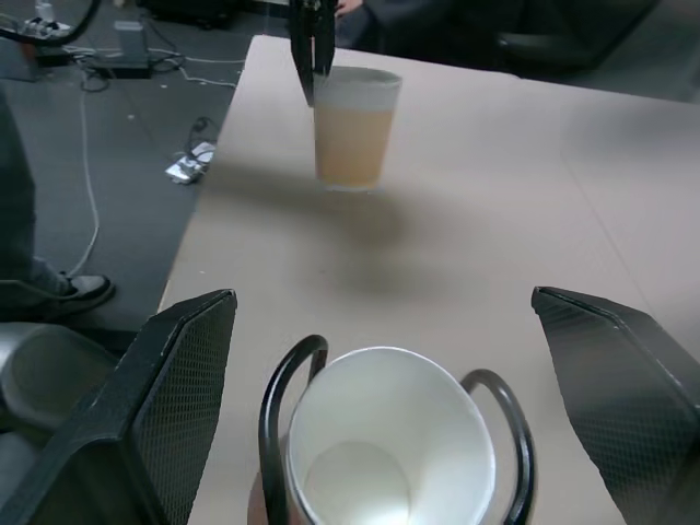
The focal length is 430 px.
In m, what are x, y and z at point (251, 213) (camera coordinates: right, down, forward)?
(-0.079, -0.041, 0.366)

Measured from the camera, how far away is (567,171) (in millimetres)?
490

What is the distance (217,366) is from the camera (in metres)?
0.087

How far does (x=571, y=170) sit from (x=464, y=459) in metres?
0.429

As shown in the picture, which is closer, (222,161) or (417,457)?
(417,457)

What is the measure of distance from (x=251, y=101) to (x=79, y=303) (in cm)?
89.7

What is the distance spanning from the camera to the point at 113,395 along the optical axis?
61mm

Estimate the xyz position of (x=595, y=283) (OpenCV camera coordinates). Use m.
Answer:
(0.213, 0.019, 0.363)

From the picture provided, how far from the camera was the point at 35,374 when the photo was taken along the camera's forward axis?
0.352 m

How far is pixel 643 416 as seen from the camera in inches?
2.61

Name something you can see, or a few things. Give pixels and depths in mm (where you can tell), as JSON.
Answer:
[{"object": "seated cup", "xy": [383, 439], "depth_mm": 224}, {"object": "held cup", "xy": [352, 126]}]

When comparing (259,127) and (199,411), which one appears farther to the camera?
(259,127)

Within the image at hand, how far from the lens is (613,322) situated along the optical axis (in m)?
0.075

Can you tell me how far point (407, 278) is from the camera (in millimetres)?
339

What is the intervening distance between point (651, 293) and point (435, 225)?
18.9 cm

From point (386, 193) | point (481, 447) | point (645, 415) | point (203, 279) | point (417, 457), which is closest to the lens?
point (645, 415)

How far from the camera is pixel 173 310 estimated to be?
8.3 centimetres

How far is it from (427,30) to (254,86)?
0.584 metres
